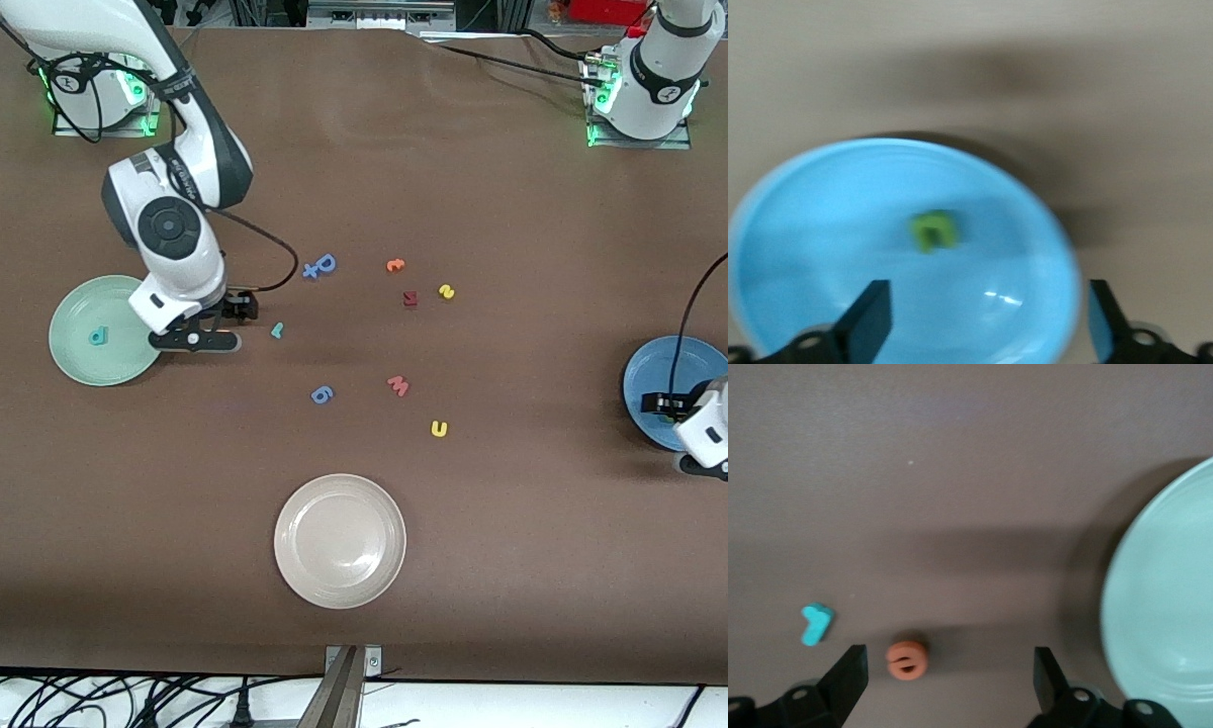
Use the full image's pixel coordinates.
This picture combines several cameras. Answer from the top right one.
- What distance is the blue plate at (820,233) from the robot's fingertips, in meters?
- Looks like 0.117 m.
